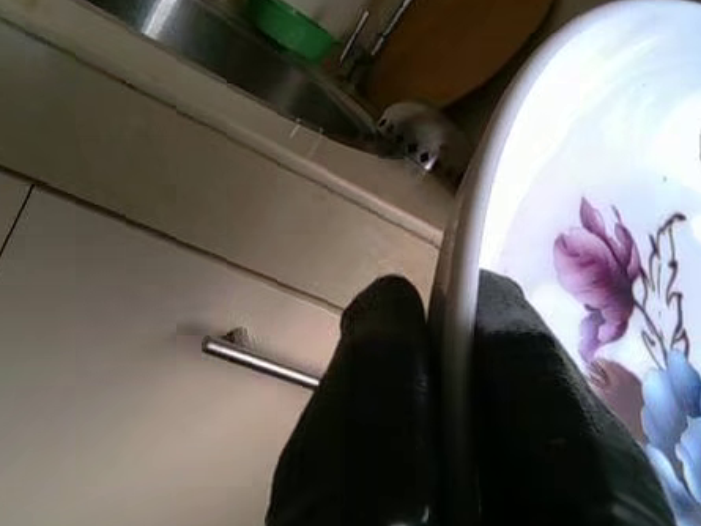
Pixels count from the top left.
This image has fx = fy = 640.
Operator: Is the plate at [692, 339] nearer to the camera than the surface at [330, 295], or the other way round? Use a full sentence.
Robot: Comparing the surface at [330, 295] and the plate at [692, 339], the smaller distance from the camera belongs to the plate at [692, 339].
